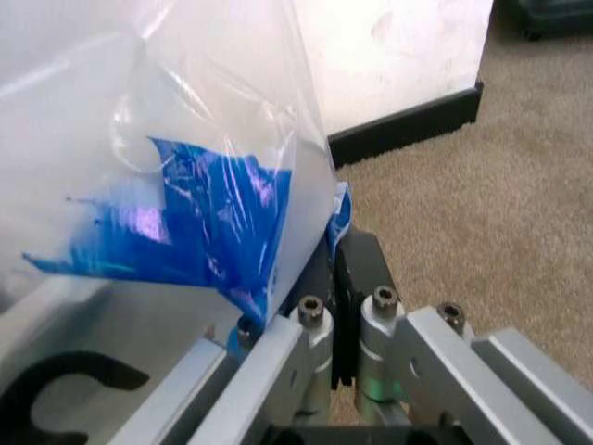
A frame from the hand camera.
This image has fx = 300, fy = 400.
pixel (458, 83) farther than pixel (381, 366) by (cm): 38
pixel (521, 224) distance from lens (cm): 39
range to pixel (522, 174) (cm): 44
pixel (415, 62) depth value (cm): 43
